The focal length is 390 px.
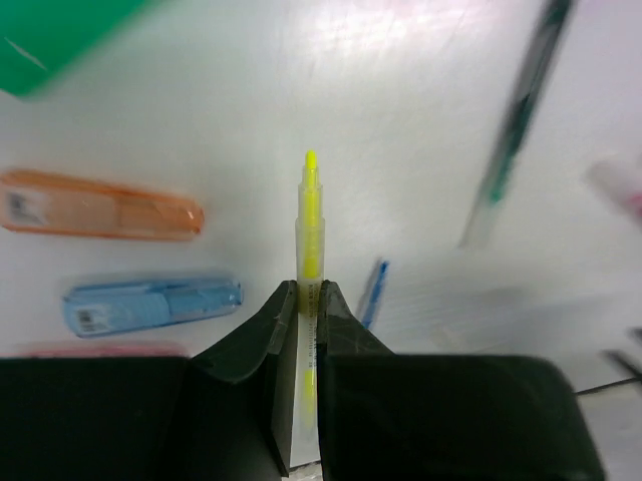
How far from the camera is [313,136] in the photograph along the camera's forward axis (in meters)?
0.18

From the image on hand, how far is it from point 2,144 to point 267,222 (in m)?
0.12

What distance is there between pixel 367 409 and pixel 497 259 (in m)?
0.22

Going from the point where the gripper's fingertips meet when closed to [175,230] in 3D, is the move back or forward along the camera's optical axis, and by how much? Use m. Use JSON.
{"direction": "forward", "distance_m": 0.033}

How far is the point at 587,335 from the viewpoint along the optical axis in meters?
0.27

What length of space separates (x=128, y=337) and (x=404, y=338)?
0.16m

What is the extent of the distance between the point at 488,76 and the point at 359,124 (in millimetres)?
67

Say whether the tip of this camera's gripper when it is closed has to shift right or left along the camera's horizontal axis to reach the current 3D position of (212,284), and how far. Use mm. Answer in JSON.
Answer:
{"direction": "left", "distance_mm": 51}

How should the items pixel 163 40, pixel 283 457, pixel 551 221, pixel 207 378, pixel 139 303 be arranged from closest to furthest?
pixel 207 378, pixel 283 457, pixel 163 40, pixel 139 303, pixel 551 221

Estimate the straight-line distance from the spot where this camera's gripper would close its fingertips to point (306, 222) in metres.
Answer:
0.03

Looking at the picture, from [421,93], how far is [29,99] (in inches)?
6.67

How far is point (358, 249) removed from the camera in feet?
0.70

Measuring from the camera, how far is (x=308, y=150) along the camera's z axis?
0.19 meters

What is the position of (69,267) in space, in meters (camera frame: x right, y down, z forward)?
(-0.123, 0.010, 0.188)

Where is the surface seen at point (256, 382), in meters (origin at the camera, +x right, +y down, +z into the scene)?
(-0.011, 0.021, 0.061)

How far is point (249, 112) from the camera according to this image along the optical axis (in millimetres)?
175

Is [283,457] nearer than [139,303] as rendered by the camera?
Yes

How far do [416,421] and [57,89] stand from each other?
18.9 cm

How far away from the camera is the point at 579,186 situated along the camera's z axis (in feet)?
0.72

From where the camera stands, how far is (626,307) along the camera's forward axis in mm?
267

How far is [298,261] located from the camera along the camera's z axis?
13.6cm

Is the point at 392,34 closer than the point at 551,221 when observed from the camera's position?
Yes

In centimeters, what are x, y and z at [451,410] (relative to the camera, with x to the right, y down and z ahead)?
(1.0, 1.3, 3.2)

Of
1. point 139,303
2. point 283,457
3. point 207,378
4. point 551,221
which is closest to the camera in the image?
point 207,378

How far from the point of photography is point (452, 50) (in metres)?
0.18

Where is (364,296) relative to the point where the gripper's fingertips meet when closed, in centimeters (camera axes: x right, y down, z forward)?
(2.9, 1.3, 7.5)
